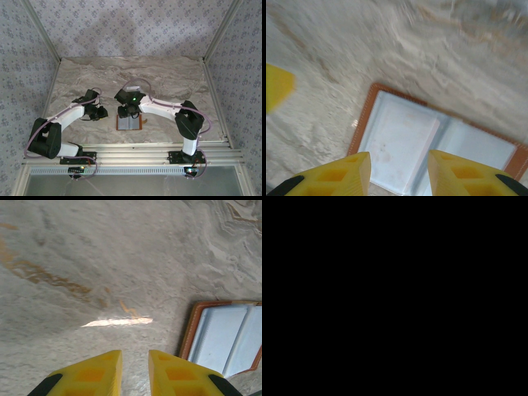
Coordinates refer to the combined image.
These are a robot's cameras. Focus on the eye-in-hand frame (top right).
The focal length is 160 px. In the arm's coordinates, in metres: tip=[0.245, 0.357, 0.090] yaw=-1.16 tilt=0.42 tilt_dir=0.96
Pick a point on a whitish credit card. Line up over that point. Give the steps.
Whitish credit card: pixel (401, 133)
Where the gripper would land: (412, 129)
Gap right in the image ≈ -0.011 m
Gap up in the image ≈ -0.004 m
Image right, in the arm's axes = (cos(yaw), sin(yaw)) = (cos(-1.16), sin(-1.16)) = (0.399, -0.917)
Image up, in the arm's axes = (-sin(yaw), cos(yaw)) = (0.917, 0.399)
Move = gap right × image right + gap up × image up = -0.011 × (0.399, -0.917) + (-0.004) × (0.917, 0.399) = (-0.008, 0.008) m
Goal = tip + move = (0.245, 0.357) + (-0.008, 0.008) = (0.237, 0.365) m
Length of the move = √((-0.008)² + 0.008²) = 0.011 m
Lined up before the move (within 0.02 m)? 0.011 < 0.02, so yes
